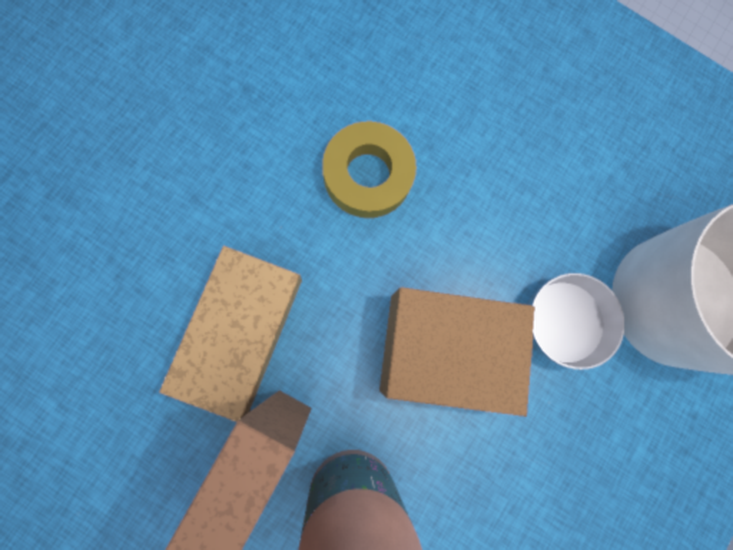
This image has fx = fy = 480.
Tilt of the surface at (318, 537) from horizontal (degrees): 63
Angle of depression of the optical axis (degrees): 81
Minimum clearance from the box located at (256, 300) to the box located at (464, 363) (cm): 6.4
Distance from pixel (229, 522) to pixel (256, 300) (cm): 15.2
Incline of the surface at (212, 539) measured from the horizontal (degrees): 0
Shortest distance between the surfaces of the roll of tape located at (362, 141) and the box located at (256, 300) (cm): 5.9
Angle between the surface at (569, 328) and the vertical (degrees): 90
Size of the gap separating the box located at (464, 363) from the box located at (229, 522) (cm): 4.7
